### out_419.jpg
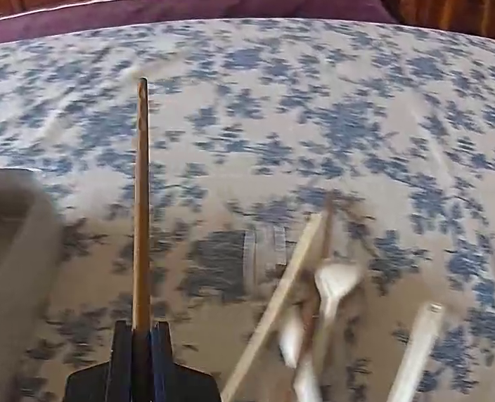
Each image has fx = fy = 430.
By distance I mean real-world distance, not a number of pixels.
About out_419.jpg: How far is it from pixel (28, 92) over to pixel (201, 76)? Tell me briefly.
distance from pixel (28, 92) to pixel (201, 76) is roughly 0.223 m
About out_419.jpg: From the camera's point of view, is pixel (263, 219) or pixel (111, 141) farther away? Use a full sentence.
Out of pixel (111, 141) and pixel (263, 219), the one further from the camera is pixel (111, 141).
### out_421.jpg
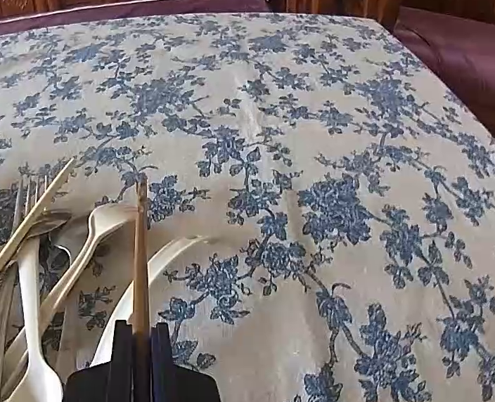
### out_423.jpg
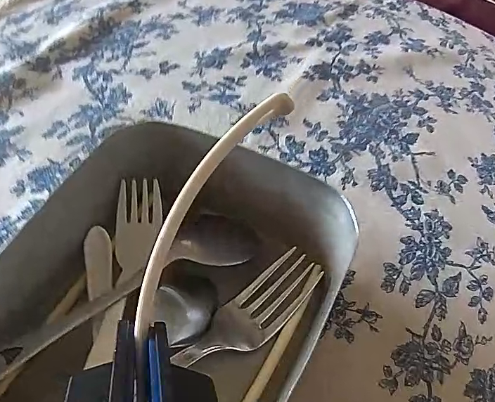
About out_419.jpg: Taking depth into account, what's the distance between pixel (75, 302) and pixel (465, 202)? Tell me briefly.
The straight-line distance between pixel (75, 302) and pixel (465, 202) is 0.307 m.
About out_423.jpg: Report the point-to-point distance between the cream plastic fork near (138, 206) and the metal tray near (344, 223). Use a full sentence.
As the crow flies, the cream plastic fork near (138, 206) to the metal tray near (344, 223) is 0.103 m.
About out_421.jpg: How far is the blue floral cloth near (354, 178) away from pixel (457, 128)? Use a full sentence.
Taking depth into account, the blue floral cloth near (354, 178) and pixel (457, 128) are 0.160 m apart.
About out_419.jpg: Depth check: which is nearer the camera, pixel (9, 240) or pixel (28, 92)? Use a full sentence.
Between pixel (9, 240) and pixel (28, 92), the one that comes first in depth is pixel (9, 240).
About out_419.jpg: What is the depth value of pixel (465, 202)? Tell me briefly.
Pixel (465, 202) sits 0.326 m from the camera.
